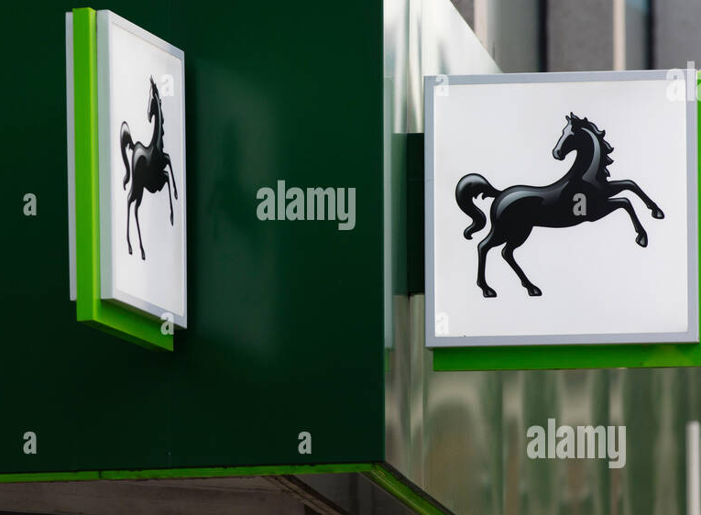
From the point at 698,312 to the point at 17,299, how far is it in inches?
127

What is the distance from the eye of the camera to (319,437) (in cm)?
1159

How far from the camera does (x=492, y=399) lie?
572 inches

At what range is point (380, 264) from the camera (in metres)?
11.7

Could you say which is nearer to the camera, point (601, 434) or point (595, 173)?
point (595, 173)

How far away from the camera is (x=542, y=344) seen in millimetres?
12176

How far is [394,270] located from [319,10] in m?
1.28

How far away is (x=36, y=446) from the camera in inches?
465

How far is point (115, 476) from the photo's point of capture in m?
11.8

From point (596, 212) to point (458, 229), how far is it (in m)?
0.69

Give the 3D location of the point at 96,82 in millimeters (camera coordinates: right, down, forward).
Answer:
(-1095, -753, 10941)

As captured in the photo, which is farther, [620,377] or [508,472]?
[620,377]

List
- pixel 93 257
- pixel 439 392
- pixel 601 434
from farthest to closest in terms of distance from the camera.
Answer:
1. pixel 601 434
2. pixel 439 392
3. pixel 93 257

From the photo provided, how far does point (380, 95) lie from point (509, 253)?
104cm

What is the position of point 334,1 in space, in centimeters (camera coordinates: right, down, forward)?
(-8, -121, 1200)

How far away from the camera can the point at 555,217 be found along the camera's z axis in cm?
1235

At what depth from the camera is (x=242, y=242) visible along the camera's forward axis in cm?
1178

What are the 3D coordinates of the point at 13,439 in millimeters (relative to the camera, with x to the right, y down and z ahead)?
(-1572, 848, 11829)

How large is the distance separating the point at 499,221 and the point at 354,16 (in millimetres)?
1232

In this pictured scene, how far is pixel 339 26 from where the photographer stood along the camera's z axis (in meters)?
12.0

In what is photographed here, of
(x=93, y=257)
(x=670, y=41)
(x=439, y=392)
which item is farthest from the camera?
(x=670, y=41)

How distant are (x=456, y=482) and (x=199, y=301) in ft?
7.72

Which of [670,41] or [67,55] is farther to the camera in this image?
[670,41]
